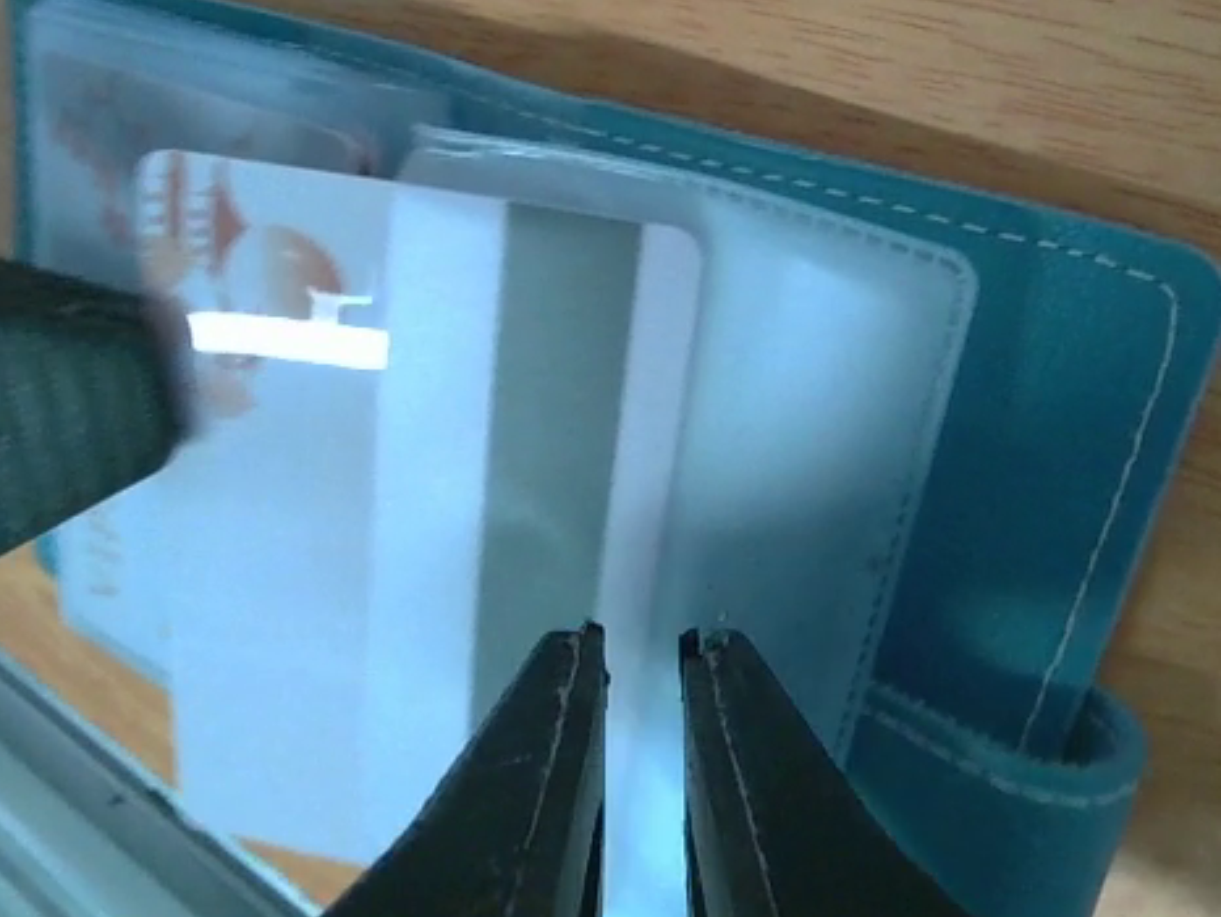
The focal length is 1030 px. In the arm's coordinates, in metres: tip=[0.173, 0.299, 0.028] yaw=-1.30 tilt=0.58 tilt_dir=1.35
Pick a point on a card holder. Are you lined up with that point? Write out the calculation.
Card holder: pixel (991, 758)
Spot straight below the gripper: (661, 668)
Offset right in the image ≈ 0.030 m
Offset up in the image ≈ -0.002 m
Image right, in the arm's axes = (cos(yaw), sin(yaw)) = (cos(-1.30), sin(-1.30)) = (0.267, -0.964)
Image up, in the arm's axes = (-sin(yaw), cos(yaw)) = (0.964, 0.267)
Move = offset right · image right + offset up · image up = 0.030 · (0.267, -0.964) + (-0.002) · (0.964, 0.267) = (0.006, -0.029) m
Goal = tip + move = (0.173, 0.299) + (0.006, -0.029) = (0.179, 0.270) m
Distance to move = √(0.006² + (-0.029)²) = 0.030 m
Lined up (within 0.02 m)? 0.030 ≥ 0.02, so no
